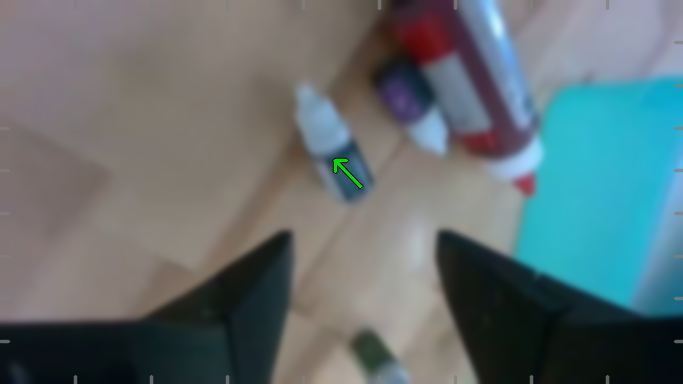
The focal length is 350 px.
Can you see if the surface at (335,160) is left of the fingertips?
yep
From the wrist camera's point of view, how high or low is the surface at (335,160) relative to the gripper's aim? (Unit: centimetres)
up by 2.0
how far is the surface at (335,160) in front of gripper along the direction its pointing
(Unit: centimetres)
3.2
